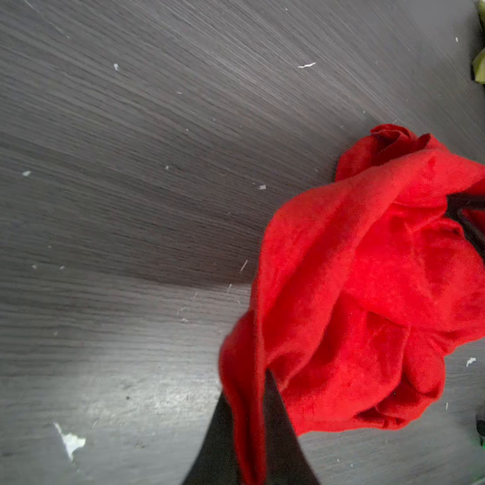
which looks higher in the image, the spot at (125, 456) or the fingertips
The fingertips.
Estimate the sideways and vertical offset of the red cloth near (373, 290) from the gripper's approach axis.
89 millimetres right, 30 millimetres down.
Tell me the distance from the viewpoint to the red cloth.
187 millimetres.
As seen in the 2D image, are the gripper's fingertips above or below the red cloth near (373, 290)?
Below.
